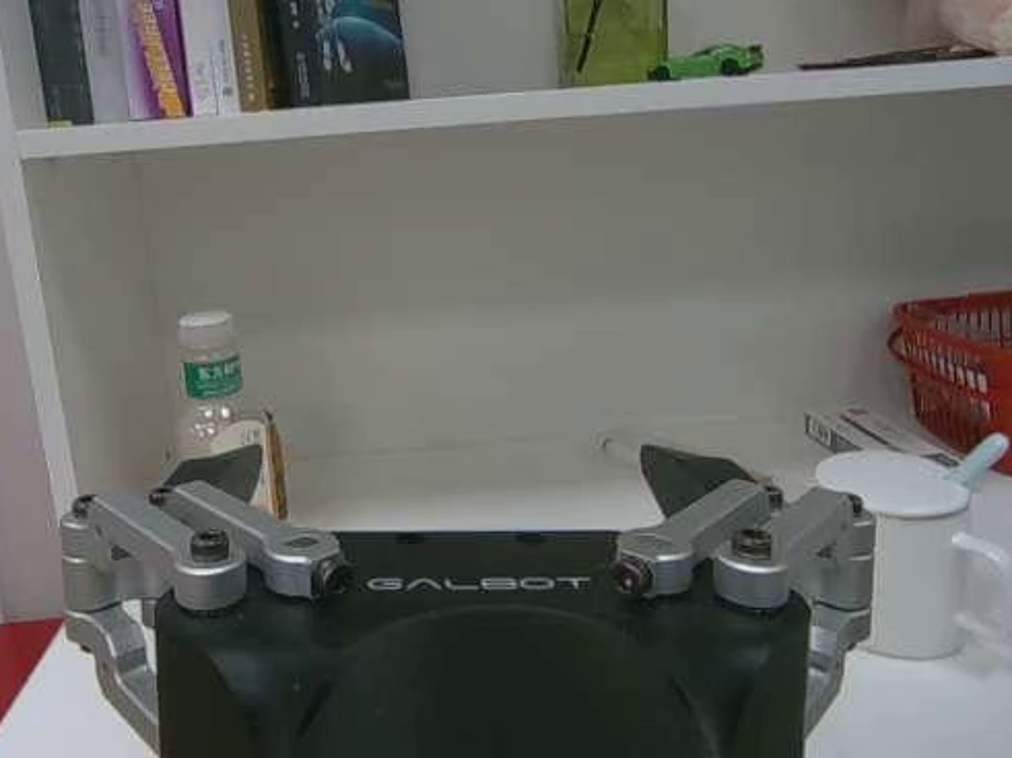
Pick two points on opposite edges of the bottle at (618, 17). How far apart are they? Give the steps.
Real span: about 9.1 cm
Opposite edges: (561, 17), (666, 17)
Apparent span = 666 - 561 = 105 px
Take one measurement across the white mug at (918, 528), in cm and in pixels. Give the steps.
Real span: about 11.7 cm
Opposite edges: (897, 454), (954, 654)
Apparent span = sqrt((954 - 897)^2 + (654 - 454)^2) = 208 px
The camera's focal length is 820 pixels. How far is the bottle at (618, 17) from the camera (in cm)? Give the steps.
Depth = focal length * real span / apparent span = 820 * 9.1 / 105 = 71.1 cm
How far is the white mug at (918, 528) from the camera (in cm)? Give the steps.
Depth = focal length * real span / apparent span = 820 * 11.7 / 208 = 46.1 cm
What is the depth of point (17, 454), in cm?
81.7
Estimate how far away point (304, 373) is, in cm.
80.2
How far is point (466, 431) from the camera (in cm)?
81.9
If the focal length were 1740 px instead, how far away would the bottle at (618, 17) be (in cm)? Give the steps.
Depth = focal length * real span / apparent span = 1740 * 9.1 / 105 = 150.8 cm
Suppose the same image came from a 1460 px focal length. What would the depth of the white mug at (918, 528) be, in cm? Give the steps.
Depth = focal length * real span / apparent span = 1460 * 11.7 / 208 = 82.1 cm
